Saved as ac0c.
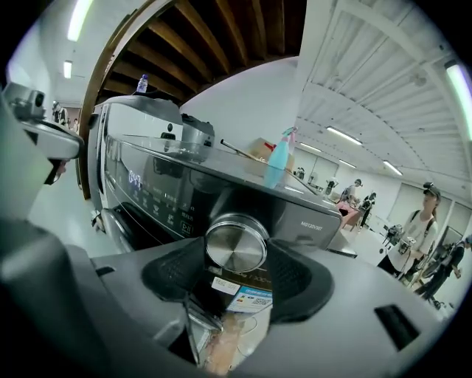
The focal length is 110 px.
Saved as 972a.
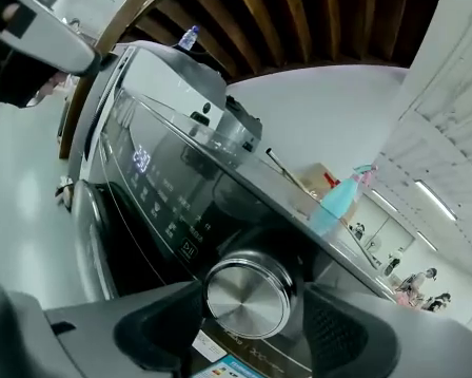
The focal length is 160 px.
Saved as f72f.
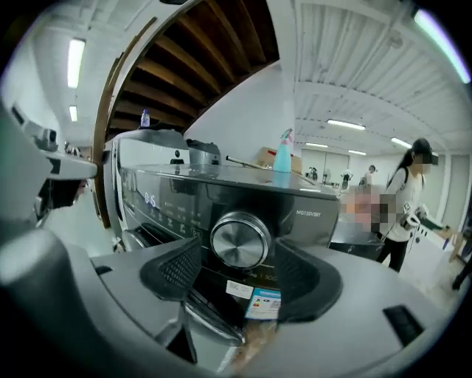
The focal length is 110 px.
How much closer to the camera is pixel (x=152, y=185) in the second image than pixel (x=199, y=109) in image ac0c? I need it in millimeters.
1347 mm
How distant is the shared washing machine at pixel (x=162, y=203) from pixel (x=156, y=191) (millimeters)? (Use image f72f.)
25 mm
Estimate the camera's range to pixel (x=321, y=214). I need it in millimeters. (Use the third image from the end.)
106 mm
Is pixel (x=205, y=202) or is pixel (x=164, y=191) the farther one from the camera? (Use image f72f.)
pixel (x=164, y=191)
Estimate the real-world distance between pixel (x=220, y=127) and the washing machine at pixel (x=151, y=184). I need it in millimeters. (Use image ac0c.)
1660 mm
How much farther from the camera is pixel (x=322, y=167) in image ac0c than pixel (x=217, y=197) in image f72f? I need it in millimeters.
5846 mm
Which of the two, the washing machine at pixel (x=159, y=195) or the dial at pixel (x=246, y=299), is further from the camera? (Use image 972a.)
the washing machine
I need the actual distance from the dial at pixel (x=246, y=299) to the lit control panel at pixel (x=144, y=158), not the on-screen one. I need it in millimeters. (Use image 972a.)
176 mm
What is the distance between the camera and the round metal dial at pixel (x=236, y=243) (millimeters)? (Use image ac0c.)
97 mm
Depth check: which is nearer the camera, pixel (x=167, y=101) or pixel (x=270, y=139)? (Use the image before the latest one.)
pixel (x=167, y=101)
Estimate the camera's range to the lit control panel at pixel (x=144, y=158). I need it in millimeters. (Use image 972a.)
173 mm
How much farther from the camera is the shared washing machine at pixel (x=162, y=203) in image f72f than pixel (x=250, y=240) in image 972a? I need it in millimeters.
49 mm
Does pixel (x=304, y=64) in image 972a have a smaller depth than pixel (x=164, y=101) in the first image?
nope
